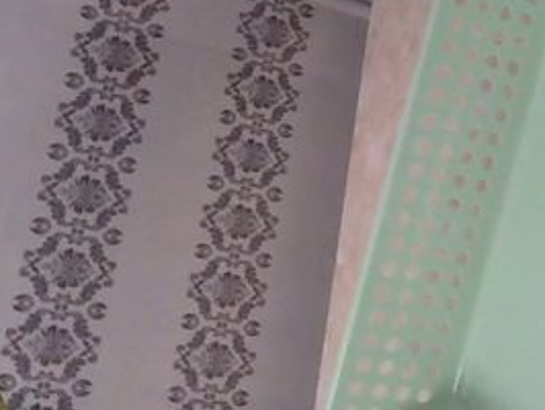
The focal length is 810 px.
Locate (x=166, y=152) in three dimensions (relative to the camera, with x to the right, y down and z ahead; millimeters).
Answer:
(-88, -46, 713)

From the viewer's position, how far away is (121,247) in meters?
0.698

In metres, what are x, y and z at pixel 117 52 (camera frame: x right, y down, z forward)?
(-0.129, -0.130, 0.700)

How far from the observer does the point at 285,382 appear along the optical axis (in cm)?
74.4

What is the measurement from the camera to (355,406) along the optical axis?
48.3 cm

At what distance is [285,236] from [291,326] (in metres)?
0.081

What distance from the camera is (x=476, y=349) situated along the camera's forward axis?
48.6 cm

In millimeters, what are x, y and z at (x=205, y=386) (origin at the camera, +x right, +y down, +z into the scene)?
(-54, 152, 720)

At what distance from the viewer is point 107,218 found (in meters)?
0.695

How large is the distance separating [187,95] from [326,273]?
207 millimetres

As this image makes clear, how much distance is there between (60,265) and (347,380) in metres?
0.297

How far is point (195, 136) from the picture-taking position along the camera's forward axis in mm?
722

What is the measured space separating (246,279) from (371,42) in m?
0.237

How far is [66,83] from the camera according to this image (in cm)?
68.5

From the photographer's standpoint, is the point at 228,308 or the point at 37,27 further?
the point at 228,308

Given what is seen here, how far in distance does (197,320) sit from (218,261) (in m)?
0.053

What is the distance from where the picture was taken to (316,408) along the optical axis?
2.296 feet

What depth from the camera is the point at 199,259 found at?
0.721 m

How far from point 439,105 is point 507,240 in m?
0.093
